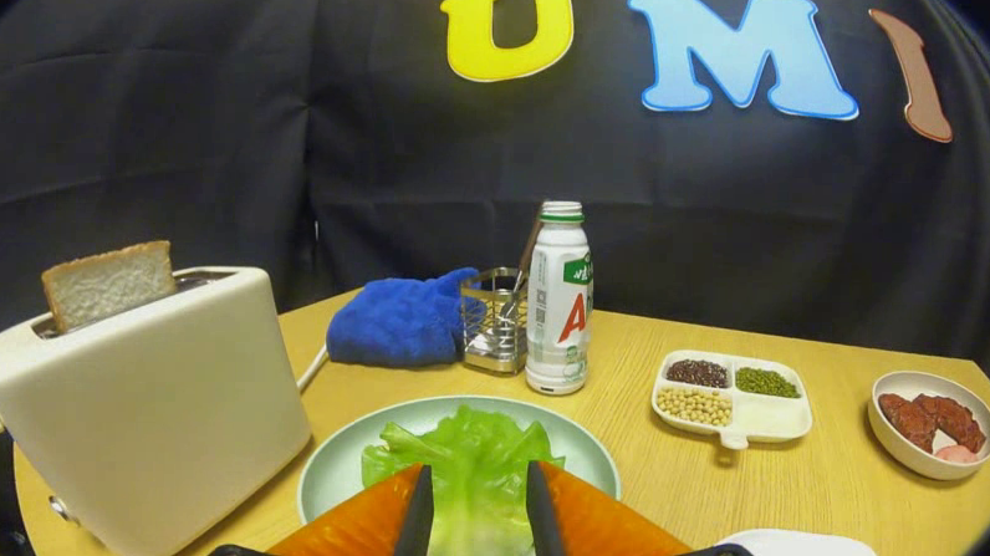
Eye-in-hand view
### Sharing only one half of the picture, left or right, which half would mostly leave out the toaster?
right

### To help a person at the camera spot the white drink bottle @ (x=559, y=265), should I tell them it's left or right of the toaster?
right

